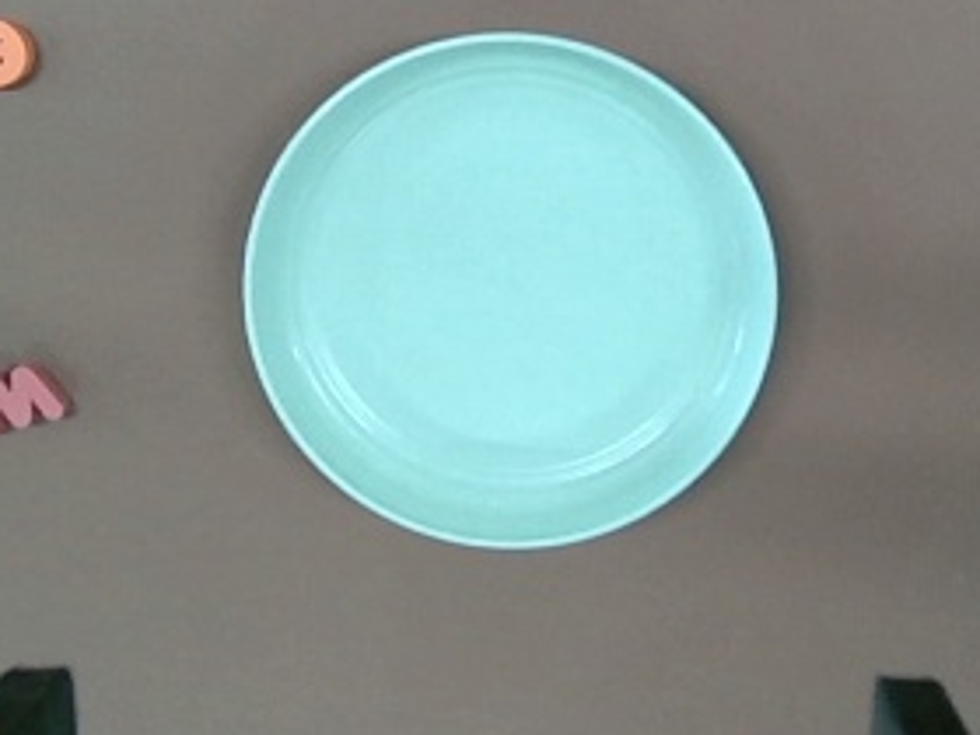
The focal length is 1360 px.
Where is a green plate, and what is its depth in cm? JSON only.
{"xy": [509, 292], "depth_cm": 52.4}
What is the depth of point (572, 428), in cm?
53.7
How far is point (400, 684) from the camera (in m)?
0.57
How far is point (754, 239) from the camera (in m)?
0.50
